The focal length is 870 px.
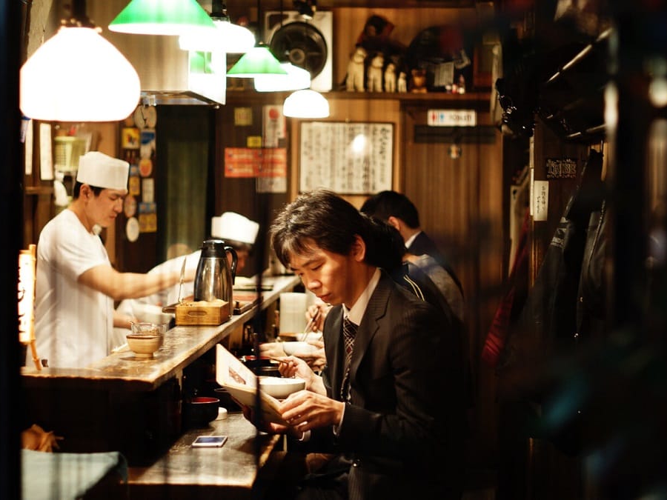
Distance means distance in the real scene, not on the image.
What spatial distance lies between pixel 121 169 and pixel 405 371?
2.68 m

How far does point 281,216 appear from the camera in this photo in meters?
2.93

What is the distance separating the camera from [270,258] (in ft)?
23.7

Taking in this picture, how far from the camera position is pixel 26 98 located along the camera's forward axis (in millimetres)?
3064

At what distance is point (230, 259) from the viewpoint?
4.94 m

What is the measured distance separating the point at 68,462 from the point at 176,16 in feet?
5.18

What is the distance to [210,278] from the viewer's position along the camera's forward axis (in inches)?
179

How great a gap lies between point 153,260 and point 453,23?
20.1 ft

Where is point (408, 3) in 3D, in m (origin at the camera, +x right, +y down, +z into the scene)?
(0.61, -2.01, 7.06)

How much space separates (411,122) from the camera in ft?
23.7

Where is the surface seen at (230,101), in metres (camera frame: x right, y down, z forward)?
(-0.87, -1.25, 7.25)

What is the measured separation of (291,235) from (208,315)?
1.55m

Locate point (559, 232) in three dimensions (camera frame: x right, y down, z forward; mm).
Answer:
(873, -66, 3355)

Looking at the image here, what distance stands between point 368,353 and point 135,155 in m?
4.81

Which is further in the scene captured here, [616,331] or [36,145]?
[36,145]

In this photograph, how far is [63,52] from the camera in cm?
300

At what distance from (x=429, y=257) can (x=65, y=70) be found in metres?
2.79

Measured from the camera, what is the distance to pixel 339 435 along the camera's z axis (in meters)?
2.64

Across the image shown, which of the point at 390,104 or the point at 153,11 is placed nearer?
the point at 153,11

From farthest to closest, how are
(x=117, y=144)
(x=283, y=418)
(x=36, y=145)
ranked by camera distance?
(x=117, y=144) > (x=36, y=145) > (x=283, y=418)

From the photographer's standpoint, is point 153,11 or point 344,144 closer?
point 153,11

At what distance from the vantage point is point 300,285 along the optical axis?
706 cm

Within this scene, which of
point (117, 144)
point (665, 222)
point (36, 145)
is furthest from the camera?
point (117, 144)
